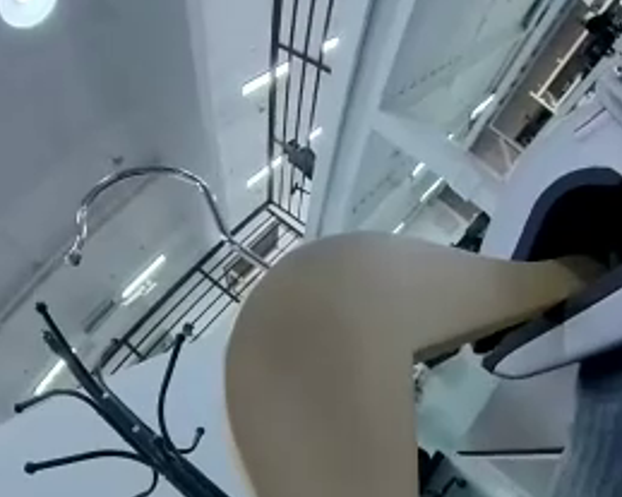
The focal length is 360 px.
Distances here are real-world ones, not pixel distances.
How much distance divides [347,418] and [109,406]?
0.746m

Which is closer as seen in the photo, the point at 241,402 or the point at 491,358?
the point at 241,402

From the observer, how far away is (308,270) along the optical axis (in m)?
0.097

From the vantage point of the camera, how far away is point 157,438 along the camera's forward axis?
62.0 cm

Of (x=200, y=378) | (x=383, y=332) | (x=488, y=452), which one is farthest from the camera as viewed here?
(x=200, y=378)

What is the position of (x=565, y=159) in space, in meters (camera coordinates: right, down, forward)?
(0.097, -0.040, 0.128)

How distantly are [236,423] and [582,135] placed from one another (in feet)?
0.509

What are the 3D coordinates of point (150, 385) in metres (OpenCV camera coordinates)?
(-1.373, 1.073, 2.767)

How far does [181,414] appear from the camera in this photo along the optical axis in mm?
2575

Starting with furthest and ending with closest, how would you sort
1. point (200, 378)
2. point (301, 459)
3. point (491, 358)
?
1. point (200, 378)
2. point (491, 358)
3. point (301, 459)

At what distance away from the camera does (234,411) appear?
0.242 ft

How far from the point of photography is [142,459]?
59.3 cm

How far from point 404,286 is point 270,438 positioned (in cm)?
5.7

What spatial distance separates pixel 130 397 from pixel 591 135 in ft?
10.717

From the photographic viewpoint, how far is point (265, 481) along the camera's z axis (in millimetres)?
67

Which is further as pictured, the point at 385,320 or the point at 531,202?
the point at 531,202

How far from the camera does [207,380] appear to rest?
280.3 cm

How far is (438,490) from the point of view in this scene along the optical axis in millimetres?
2228

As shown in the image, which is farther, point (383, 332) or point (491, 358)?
point (491, 358)

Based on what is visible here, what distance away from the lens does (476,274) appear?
0.111 m

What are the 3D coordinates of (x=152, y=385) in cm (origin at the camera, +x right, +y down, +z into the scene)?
(-135.0, 107.3, 276.5)

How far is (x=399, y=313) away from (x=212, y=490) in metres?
0.679

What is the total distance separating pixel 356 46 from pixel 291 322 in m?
3.680
